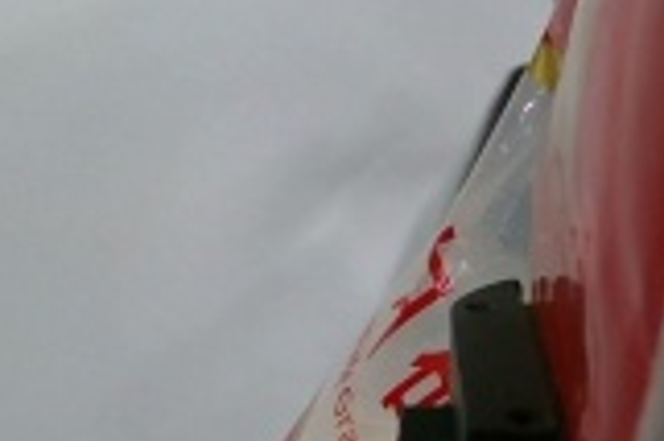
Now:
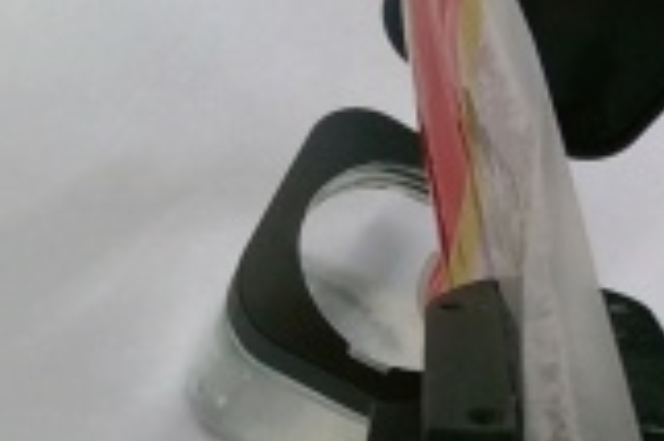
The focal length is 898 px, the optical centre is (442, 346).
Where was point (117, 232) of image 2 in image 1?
[326, 196]
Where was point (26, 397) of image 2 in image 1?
[278, 315]
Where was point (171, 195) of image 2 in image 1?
[361, 170]
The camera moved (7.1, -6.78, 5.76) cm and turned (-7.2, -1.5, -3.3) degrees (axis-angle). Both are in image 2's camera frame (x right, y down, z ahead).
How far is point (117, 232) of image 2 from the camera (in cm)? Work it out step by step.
In image 1: (326, 196)
Lens distortion: small
Without the rotation = (326, 196) rotated by (7.2, 1.5, 3.3) degrees = (359, 72)
Shift in x = 359 − 117 = 242 px
Pixels from centre = 359 − 442 = -83 px
Depth = (focal length × move right − pixels from centre × move ahead) / shift = (898 × 7.1 − (-83) × 5.76) / 242 = (6375.8 − (-478.08)) / 242 = 6853.88 / 242 = 28.3 cm
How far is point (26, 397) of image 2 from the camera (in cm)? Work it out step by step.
In image 1: (278, 315)
Lens distortion: small
Without the rotation = (278, 315) rotated by (7.2, 1.5, 3.3) degrees = (306, 193)
Shift in x = 306 − 26 = 280 px
Pixels from centre = 306 − 442 = -136 px
Depth = (focal length × move right − pixels from centre × move ahead) / shift = (898 × 7.1 − (-136) × 5.76) / 280 = (6375.8 − (-783.36)) / 280 = 7159.16 / 280 = 25.6 cm
